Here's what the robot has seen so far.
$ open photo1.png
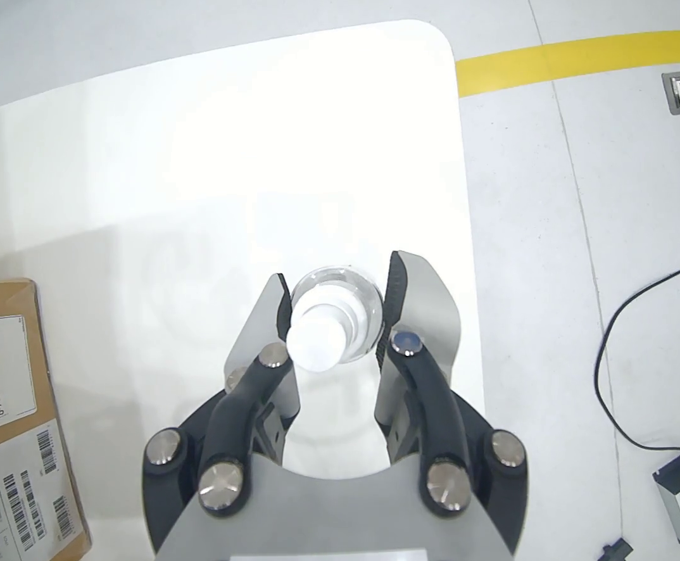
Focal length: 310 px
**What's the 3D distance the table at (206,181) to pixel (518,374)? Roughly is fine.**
80 centimeters

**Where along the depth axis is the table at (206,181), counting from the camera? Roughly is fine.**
22 centimeters

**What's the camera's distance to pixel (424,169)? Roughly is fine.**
20 centimeters

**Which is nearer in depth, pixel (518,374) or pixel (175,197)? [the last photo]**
pixel (175,197)

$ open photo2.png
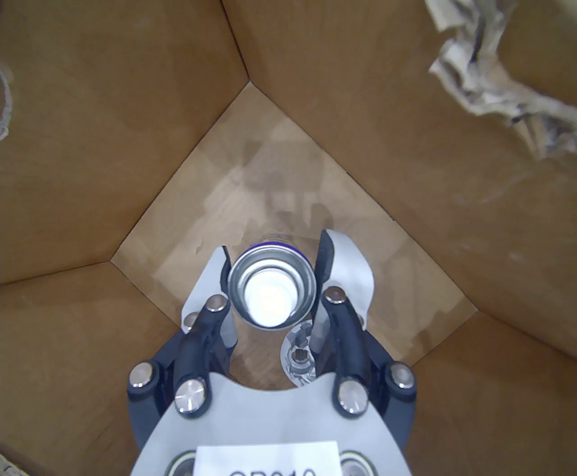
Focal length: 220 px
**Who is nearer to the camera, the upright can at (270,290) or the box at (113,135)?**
the upright can

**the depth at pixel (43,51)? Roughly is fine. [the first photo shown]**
84 centimeters

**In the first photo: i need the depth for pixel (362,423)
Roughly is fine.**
22 centimeters

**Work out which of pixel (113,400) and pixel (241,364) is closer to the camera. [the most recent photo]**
pixel (113,400)

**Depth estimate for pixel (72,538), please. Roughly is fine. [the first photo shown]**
24 centimeters

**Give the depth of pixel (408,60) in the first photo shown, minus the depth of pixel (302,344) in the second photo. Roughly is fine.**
4 centimeters

